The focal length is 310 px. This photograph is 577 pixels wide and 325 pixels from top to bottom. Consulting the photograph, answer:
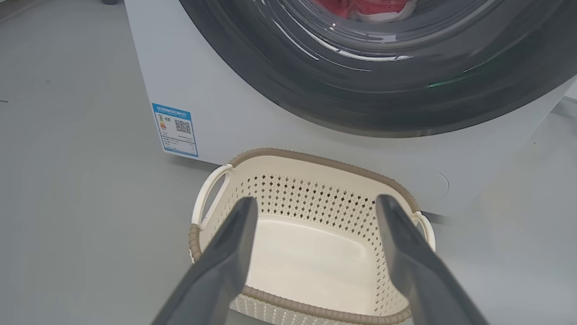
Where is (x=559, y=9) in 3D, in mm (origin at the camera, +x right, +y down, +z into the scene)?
(241, -136, 239)

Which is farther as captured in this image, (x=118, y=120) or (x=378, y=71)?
(x=118, y=120)

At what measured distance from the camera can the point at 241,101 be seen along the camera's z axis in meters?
0.418

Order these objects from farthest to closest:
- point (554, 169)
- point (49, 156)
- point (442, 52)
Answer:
point (554, 169) > point (49, 156) > point (442, 52)

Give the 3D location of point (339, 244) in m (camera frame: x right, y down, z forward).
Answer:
(0.081, 0.128, 0.475)

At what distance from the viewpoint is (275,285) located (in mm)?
429

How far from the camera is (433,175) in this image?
442mm

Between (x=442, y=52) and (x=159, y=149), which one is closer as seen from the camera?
(x=442, y=52)

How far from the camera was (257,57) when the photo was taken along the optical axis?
326 mm

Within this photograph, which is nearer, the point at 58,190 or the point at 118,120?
the point at 58,190

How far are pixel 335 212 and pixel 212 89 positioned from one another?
0.818ft

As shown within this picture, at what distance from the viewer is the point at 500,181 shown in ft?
2.077

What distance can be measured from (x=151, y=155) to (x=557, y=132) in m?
1.046

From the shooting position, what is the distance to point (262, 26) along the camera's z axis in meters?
0.311

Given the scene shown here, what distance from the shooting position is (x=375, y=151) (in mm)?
430

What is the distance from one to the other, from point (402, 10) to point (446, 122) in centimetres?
13.6

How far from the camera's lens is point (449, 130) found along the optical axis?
338mm

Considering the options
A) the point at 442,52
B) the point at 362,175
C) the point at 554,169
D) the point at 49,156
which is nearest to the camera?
the point at 442,52

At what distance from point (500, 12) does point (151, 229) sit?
51.4cm

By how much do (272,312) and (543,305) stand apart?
45.5 centimetres

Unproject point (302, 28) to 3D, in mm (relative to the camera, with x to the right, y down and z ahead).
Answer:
(16, -144, 322)

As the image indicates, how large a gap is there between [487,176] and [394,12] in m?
0.274

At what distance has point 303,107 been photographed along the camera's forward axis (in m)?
0.356
